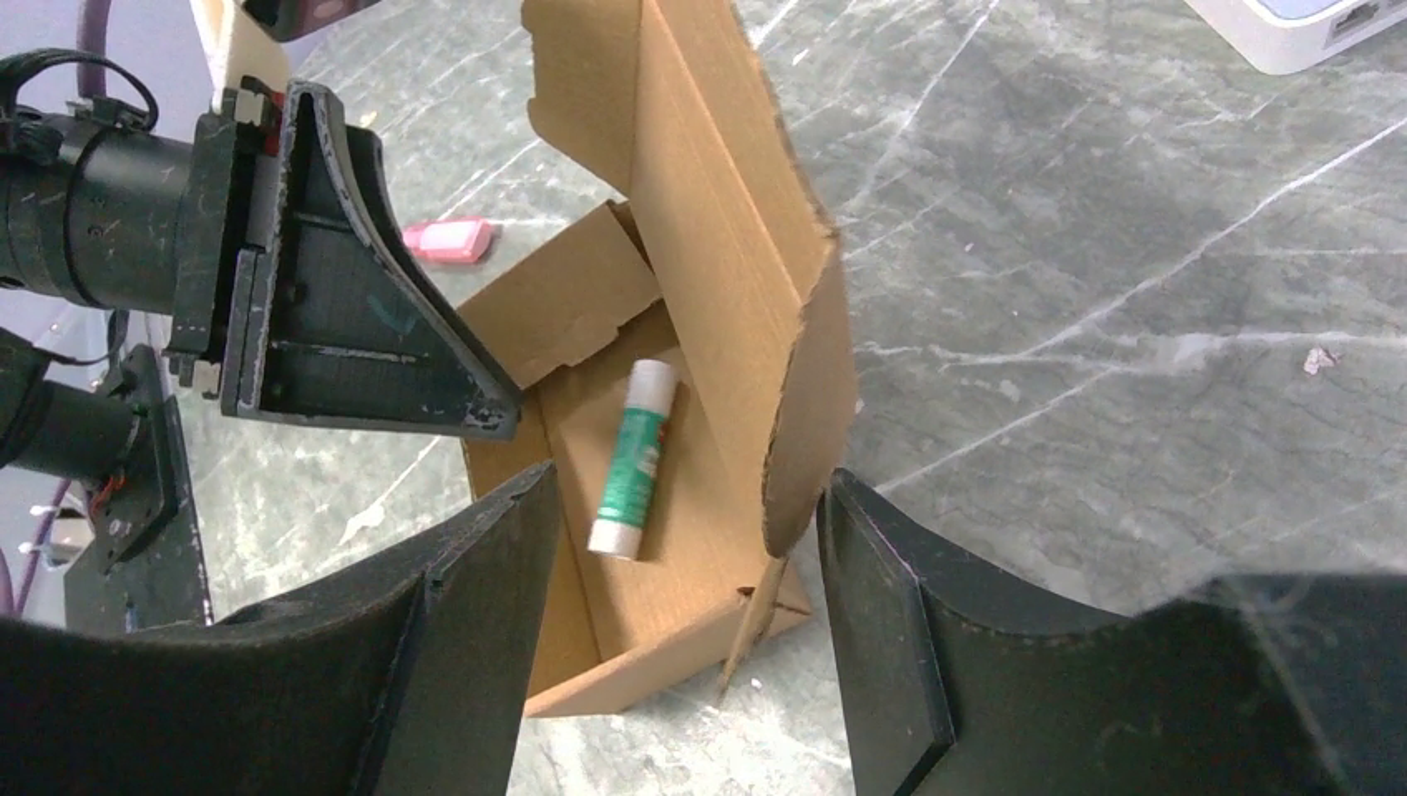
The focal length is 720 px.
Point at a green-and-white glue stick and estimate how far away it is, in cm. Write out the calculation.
Pixel: (618, 529)
Opposite edges: (610, 555), (660, 362)
Apparent size = sqrt((660 - 610)**2 + (555 - 362)**2) = 199 px
Real size ~ 8.3 cm
Depth = focal length * real size / apparent size = 720 * 8.3 / 199 = 30.0 cm
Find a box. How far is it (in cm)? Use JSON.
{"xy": [623, 274], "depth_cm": 32.1}
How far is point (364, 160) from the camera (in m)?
0.260
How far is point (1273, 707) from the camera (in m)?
0.033
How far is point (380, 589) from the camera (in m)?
0.084
